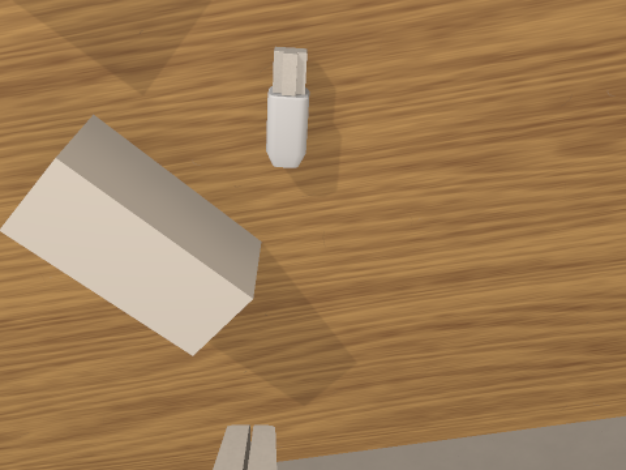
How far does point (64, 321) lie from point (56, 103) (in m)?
0.10

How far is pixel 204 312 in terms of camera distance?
0.24 metres

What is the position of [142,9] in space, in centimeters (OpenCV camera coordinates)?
(-6.0, -7.9, 23.1)

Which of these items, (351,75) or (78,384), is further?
(78,384)

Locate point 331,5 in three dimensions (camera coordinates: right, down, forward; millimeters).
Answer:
(7, -81, 230)

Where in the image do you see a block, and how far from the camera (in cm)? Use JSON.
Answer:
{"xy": [138, 238], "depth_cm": 22.9}

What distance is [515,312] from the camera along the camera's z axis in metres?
0.30

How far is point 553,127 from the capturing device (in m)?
0.25

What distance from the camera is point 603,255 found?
281 millimetres

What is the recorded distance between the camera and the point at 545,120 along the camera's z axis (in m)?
0.25

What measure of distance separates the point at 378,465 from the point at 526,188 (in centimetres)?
124.6

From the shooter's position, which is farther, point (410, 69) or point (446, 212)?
point (446, 212)

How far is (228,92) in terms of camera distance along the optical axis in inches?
9.66

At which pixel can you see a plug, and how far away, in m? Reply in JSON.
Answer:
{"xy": [287, 109], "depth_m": 0.234}

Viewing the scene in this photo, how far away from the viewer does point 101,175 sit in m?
0.23

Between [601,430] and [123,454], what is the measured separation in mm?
1258

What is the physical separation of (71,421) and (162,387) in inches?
2.09

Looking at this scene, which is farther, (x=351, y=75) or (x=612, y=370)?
(x=612, y=370)

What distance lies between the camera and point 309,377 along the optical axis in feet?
1.03
